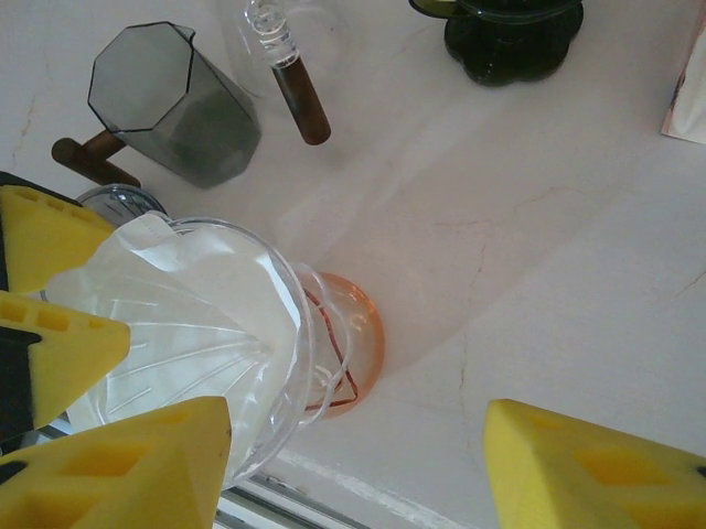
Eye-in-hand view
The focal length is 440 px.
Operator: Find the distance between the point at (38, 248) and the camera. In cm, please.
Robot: 21cm
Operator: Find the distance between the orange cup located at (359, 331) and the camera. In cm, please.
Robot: 32cm
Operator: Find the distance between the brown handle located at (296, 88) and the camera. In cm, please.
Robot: 28cm
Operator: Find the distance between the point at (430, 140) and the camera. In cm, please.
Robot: 33cm
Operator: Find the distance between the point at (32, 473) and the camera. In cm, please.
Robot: 6cm
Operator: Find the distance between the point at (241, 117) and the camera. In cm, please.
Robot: 33cm
